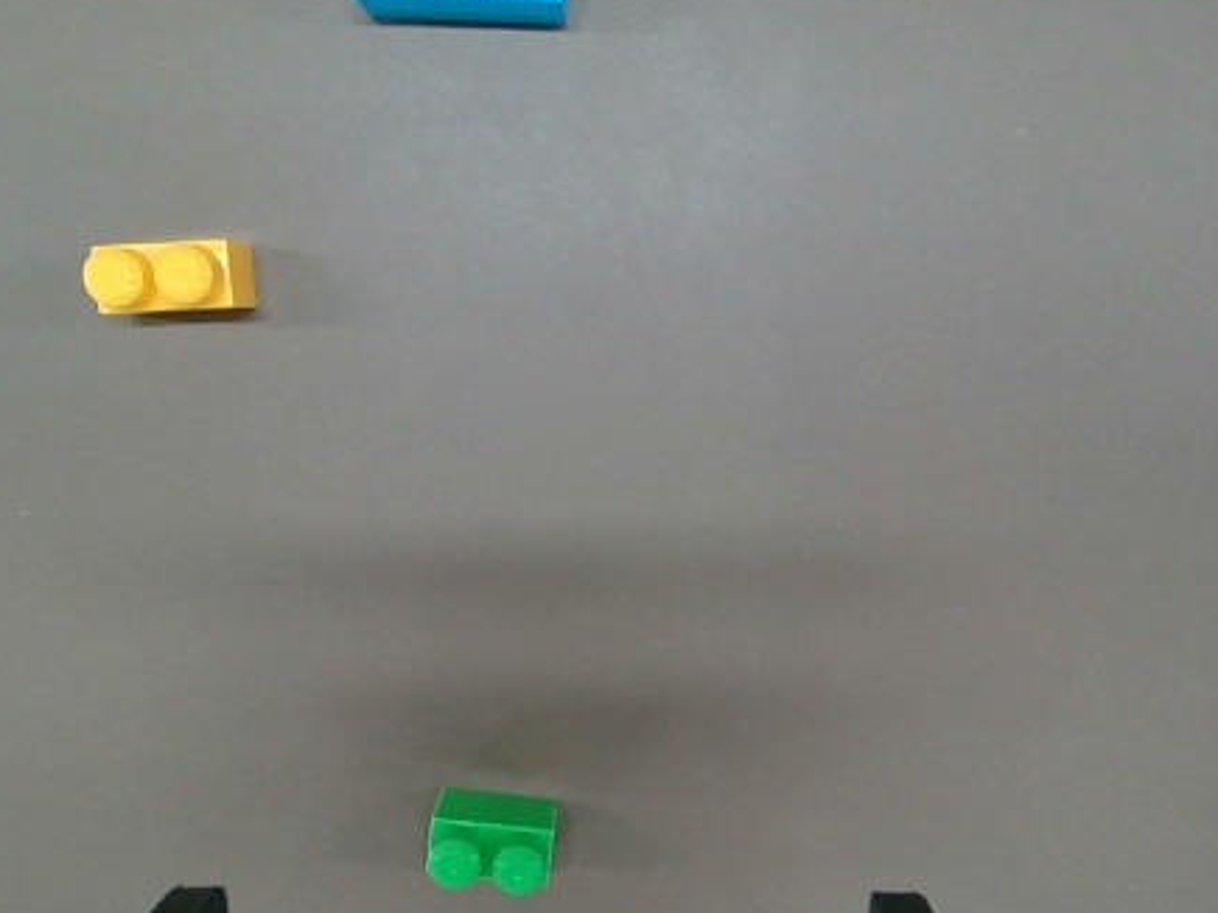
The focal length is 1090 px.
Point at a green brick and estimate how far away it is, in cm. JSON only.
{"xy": [485, 833], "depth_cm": 55.4}
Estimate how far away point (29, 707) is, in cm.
56.9
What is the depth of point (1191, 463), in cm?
56.1
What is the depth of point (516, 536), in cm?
55.9
